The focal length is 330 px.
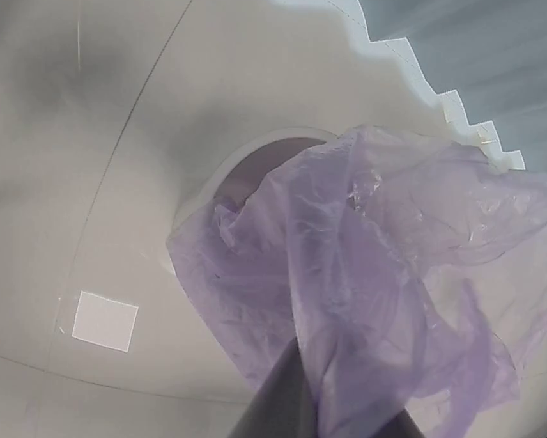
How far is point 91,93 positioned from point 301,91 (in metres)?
0.35

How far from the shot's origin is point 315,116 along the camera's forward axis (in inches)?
23.16

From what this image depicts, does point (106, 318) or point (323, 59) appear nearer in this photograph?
point (106, 318)

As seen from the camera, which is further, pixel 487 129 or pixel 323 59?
pixel 487 129

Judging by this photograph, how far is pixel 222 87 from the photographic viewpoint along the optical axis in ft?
1.66

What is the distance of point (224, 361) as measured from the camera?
518mm

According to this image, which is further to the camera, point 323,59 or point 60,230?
point 323,59

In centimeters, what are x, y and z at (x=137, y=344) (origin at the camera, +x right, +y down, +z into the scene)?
(-19.5, 18.2, 46.0)

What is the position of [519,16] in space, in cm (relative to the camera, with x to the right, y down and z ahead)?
(45.8, -36.9, 44.2)

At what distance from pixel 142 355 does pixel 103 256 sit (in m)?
0.15

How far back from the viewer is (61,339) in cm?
41.4

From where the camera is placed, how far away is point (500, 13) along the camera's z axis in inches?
18.29

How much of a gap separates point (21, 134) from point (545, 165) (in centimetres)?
135.0

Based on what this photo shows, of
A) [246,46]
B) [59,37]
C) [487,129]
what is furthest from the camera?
[487,129]

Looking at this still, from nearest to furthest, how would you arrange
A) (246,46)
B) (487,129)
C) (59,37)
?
(59,37), (246,46), (487,129)

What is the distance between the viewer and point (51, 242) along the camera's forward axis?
40.9cm

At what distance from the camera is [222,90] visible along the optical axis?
1.665ft

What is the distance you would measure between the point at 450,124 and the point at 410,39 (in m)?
0.27

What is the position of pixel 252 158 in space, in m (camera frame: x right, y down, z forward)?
(-0.019, -0.052, 0.288)

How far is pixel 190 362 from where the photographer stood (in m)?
0.49

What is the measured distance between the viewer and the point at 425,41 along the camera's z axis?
631mm

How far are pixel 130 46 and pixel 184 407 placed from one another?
1.798 ft

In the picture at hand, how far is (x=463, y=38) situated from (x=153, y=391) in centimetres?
85.9
